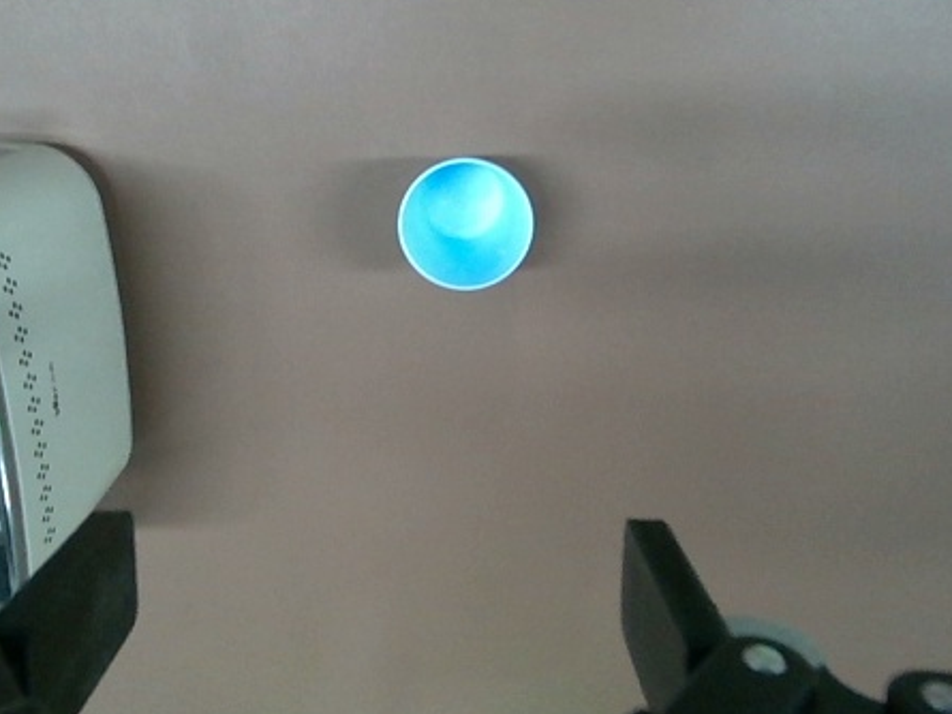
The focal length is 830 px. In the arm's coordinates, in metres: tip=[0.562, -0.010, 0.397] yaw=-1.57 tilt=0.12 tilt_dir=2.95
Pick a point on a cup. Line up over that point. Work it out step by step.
Cup: at (465, 219)
Where the gripper would land: (430, 221)
Error right in the picture ~ 0.023 m
Error up in the picture ~ 0.000 m
Picture right, in the arm's axes = (cos(yaw), sin(yaw)) = (cos(-1.57), sin(-1.57)) = (0.001, -1.000)
Picture up, in the arm's axes = (-sin(yaw), cos(yaw)) = (1.000, 0.001)
Move = error right * picture right + error up * picture up = 0.023 * (0.001, -1.000) + 0.000 * (1.000, 0.001) = (0.000, -0.023) m
New position = tip + move = (0.562, -0.010) + (0.000, -0.023) = (0.562, -0.033) m
Length of the move = sqrt(0.000**2 + (-0.023)**2) = 0.023 m
Lined up to begin with (within 0.02 m)? 0.023 >= 0.02, so no
